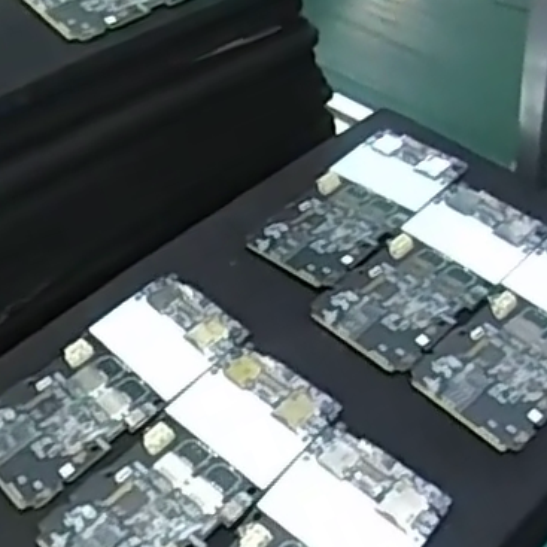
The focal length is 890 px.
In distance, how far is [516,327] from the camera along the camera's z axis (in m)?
0.44

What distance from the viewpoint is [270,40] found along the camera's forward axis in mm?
536

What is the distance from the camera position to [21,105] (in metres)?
0.45

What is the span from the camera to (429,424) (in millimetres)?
416

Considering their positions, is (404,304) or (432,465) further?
(404,304)

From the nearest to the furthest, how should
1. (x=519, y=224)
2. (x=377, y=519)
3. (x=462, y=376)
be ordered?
(x=377, y=519)
(x=462, y=376)
(x=519, y=224)

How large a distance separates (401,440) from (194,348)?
0.12 m

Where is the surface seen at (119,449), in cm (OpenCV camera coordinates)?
(-7.0, 8.0, 42.9)

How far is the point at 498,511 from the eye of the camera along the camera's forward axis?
389 mm

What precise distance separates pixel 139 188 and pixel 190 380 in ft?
0.50

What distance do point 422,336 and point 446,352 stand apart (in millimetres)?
15

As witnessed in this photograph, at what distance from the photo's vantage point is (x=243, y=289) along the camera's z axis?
0.48m

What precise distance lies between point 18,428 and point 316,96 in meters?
0.29

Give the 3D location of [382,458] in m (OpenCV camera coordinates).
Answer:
(0.049, 0.082, 0.404)

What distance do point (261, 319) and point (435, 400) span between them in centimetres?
10.0

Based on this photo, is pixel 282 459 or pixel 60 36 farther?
pixel 60 36

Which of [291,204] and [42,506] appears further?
[291,204]

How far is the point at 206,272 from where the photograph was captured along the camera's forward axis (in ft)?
1.63

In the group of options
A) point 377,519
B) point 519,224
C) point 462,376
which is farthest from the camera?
point 519,224

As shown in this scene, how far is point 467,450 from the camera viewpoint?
404 mm

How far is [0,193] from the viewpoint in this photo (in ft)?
1.58

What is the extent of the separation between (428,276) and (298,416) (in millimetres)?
108

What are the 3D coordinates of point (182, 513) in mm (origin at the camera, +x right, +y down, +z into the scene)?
(-38, 103, 402)
